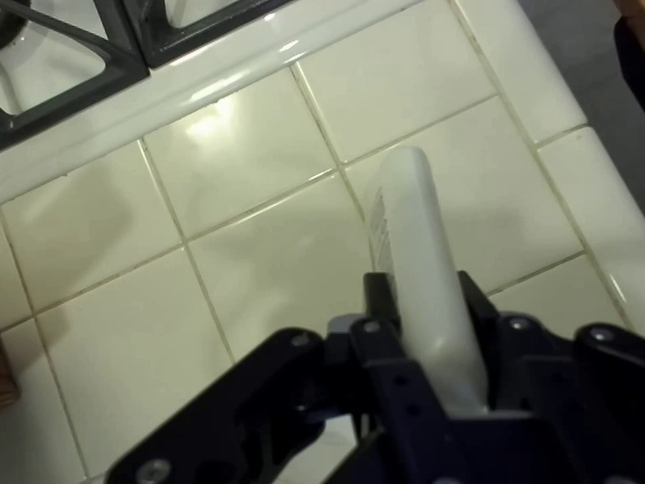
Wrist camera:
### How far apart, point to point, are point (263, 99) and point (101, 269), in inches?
Around 6.2 inches

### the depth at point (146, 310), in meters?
Around 0.323 meters

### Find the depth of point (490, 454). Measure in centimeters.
Around 8.6 centimeters

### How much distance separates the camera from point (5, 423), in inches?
Around 12.8 inches

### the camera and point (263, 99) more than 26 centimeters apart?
Yes

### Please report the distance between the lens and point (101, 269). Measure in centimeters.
Around 33.3 centimeters

